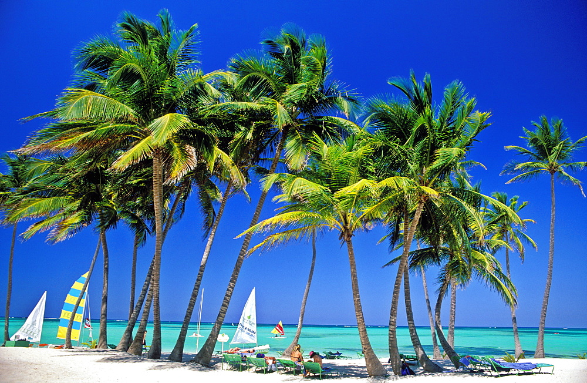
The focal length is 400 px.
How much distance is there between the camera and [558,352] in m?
35.5

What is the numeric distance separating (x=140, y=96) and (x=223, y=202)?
15.4 feet

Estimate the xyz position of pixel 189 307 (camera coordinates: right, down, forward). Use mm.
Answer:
(-3584, 4010, 13984)

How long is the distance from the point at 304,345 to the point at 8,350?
111ft

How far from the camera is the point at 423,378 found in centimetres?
1129

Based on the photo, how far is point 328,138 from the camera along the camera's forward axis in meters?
14.7

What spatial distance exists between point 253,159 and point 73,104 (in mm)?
6568

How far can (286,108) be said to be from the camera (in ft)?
45.9

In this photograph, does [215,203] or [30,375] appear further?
[215,203]

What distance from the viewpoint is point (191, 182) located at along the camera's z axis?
16.5 m

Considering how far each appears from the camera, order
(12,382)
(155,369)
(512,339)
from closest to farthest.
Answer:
1. (12,382)
2. (155,369)
3. (512,339)

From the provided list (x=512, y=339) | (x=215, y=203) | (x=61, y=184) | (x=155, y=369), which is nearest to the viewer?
(x=155, y=369)

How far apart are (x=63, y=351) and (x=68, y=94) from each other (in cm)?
902

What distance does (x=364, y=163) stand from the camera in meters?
12.4

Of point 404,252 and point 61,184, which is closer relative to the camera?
point 404,252

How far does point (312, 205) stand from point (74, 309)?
1324 centimetres

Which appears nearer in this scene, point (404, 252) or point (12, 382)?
point (12, 382)

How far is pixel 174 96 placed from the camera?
42.8 feet

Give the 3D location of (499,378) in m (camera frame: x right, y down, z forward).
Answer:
(5.92, 5.35, 11.60)

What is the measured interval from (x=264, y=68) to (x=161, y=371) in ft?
32.8

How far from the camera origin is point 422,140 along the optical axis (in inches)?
480

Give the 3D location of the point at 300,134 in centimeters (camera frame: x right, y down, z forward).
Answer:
(26, -203, 1445)

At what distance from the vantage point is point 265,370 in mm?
13078
